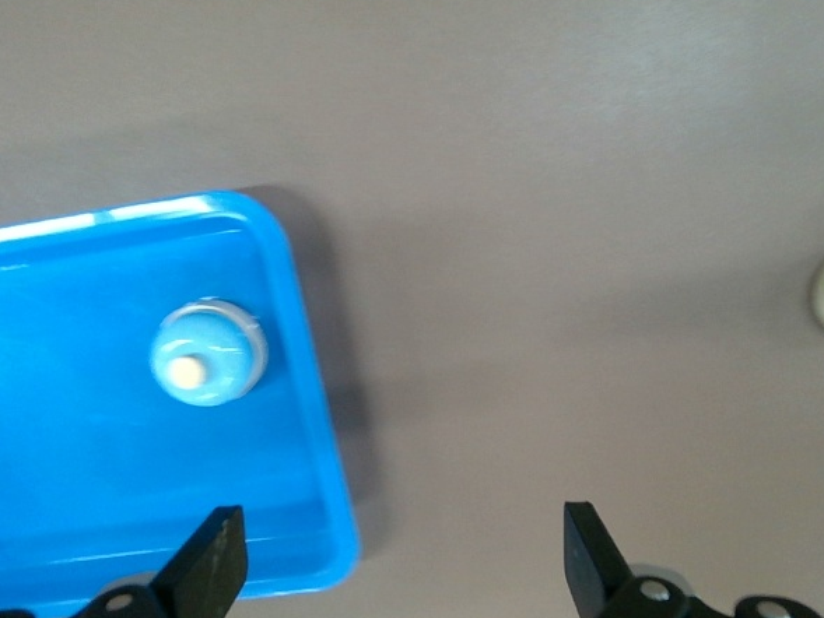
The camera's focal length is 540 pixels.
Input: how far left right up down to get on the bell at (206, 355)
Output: Left: 120 millimetres, then up: 21 millimetres.
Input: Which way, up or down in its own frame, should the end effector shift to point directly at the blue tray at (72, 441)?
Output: Down.
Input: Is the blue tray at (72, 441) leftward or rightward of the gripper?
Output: Left.
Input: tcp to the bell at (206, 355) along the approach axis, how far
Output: 147 millimetres.
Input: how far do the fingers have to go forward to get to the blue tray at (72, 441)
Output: 198 millimetres.
